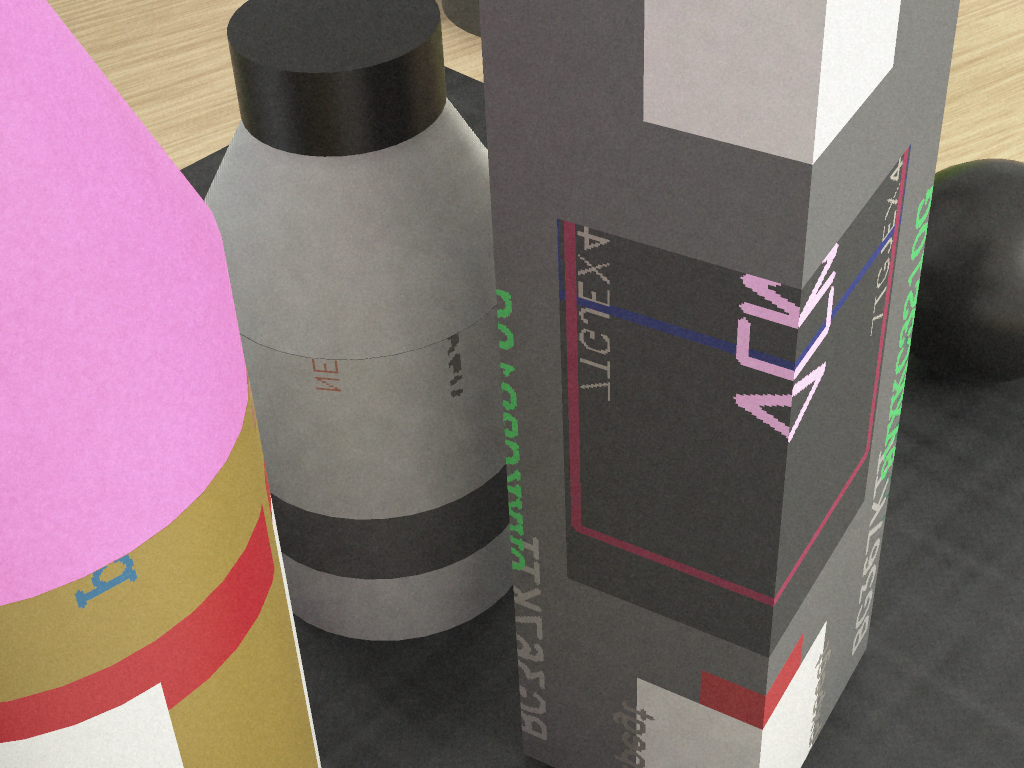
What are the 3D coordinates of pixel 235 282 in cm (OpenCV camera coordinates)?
(-4.0, -1.5, 23.6)

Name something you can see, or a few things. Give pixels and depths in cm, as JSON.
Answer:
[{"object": "bottle", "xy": [367, 314], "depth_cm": 23.2}]

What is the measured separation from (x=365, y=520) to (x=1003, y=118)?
0.219m

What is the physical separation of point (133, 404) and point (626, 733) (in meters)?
0.117

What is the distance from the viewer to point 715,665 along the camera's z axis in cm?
21.8

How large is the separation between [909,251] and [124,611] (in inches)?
4.41

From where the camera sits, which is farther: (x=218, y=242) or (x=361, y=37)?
(x=361, y=37)

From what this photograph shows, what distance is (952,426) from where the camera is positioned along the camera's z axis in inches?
12.26

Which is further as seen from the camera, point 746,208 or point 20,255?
point 746,208

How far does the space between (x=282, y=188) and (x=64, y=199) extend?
9.3 centimetres

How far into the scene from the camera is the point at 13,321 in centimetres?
13.5

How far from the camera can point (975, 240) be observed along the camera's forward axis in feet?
0.964

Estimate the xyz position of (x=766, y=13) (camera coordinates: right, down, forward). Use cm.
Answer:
(2.4, -3.6, 15.7)

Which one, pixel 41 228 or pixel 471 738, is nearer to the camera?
pixel 41 228

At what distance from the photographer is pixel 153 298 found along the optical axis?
5.70 inches

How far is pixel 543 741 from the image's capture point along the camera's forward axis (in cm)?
25.0

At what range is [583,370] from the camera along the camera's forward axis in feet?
0.650

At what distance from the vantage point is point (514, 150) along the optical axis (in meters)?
0.183
